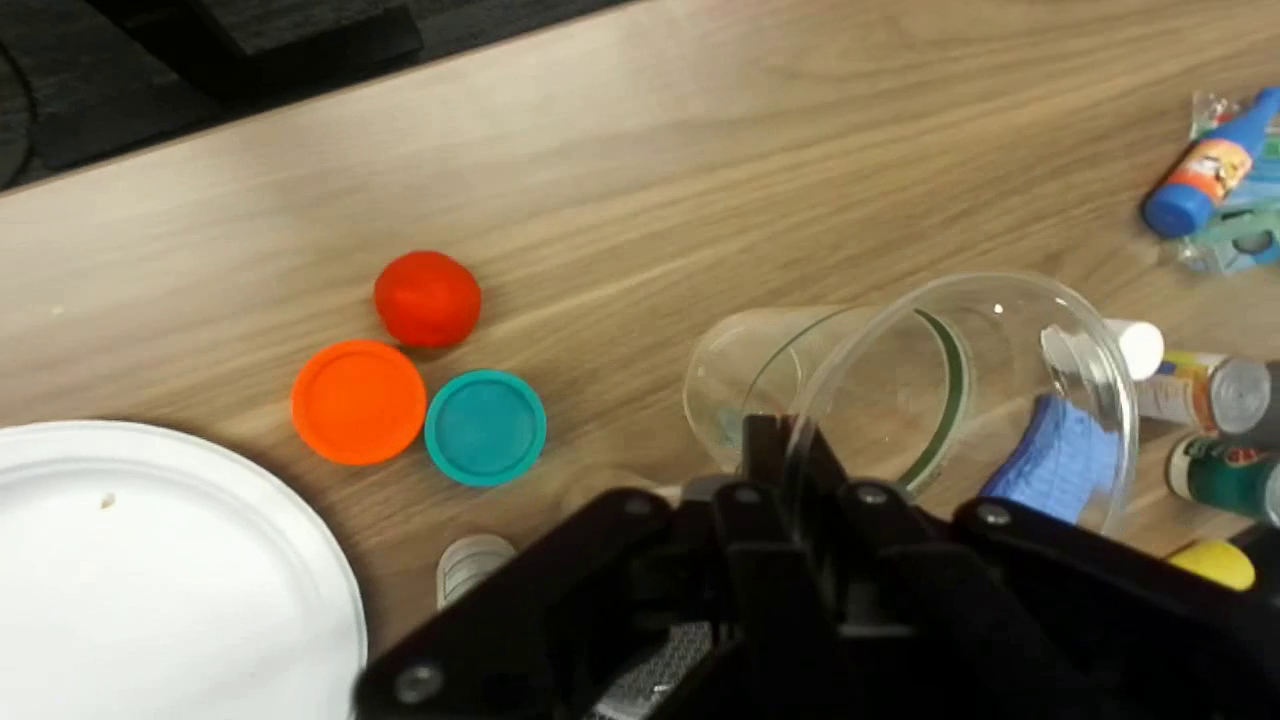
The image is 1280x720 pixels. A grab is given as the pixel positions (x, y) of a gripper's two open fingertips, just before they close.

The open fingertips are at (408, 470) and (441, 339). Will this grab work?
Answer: Yes

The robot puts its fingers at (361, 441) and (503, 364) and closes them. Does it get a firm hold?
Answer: No

